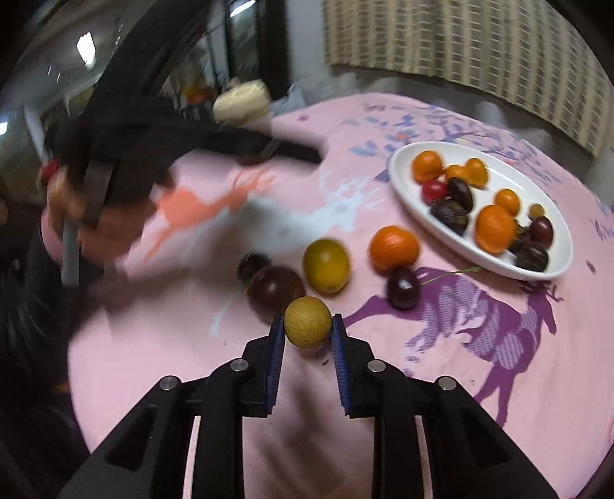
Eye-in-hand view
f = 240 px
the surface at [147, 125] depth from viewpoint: 73 millimeters
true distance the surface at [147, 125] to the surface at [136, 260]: 216 millimeters
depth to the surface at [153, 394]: 57 millimeters
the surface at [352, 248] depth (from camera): 211 millimeters
